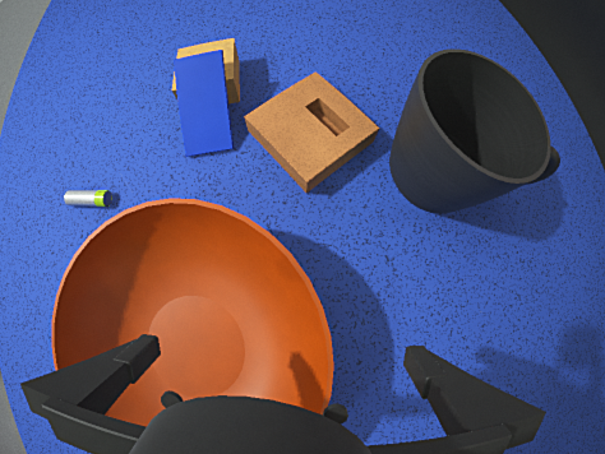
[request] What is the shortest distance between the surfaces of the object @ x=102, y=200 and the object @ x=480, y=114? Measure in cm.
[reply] Approx. 23 centimetres
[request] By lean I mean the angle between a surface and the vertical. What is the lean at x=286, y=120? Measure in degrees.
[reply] Approx. 90 deg
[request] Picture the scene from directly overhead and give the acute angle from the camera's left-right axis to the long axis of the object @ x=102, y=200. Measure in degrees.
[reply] Approx. 5 deg
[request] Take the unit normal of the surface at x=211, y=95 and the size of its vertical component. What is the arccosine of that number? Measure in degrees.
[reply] Approx. 34 deg
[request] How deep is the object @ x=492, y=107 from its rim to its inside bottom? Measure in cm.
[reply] Approx. 9 centimetres
